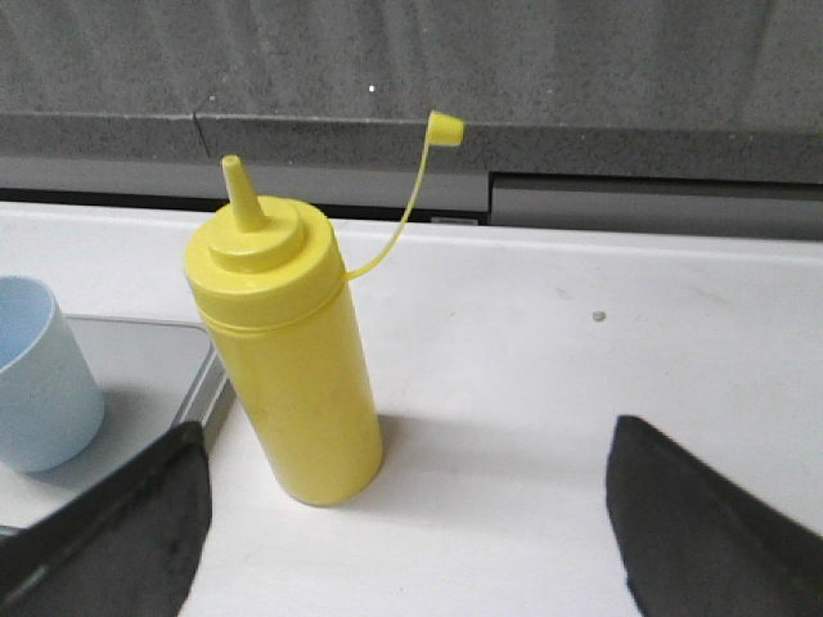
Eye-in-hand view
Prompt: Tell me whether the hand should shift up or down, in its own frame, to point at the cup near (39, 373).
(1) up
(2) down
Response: 2

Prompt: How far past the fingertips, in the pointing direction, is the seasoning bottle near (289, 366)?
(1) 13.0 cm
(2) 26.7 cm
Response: 1

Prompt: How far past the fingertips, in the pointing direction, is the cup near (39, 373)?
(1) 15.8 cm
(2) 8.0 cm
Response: 1

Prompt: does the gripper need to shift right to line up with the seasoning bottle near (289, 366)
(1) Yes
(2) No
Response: 2

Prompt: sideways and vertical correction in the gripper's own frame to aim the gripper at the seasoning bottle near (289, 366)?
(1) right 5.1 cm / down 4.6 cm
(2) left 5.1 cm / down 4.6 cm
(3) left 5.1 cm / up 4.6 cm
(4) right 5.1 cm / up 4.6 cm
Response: 2

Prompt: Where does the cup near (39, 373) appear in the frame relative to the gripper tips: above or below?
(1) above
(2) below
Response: 1

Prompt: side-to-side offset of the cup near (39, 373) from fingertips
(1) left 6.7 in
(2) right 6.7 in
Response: 1

